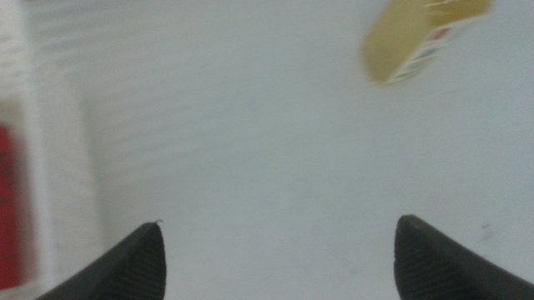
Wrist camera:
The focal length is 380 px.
Work out where to send the fingers, relative to themselves, to reach the tea bottle at [417, 42].
Answer:
right by 5.0 inches, then up by 1.6 inches, then forward by 9.5 inches
how far forward must the claw go to be level with the red can at [8, 200]
Answer:
6.5 inches
sideways move needed to align with the red can at [8, 200]?
Answer:
left by 8.2 inches
